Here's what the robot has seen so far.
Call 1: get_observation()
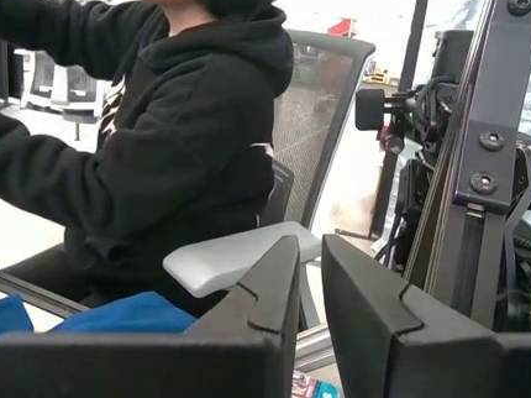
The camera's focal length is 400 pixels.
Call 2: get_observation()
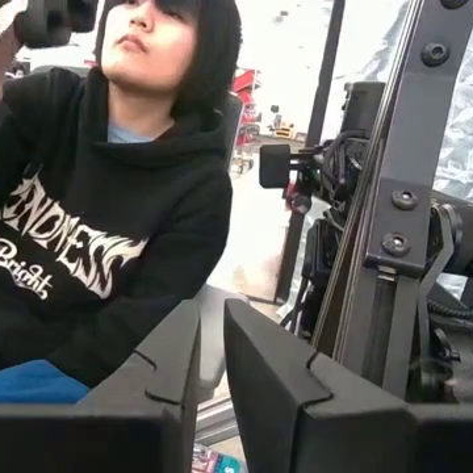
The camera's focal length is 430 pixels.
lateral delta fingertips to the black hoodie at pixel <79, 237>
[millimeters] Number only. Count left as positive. 115
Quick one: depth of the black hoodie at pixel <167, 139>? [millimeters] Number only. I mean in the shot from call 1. 420
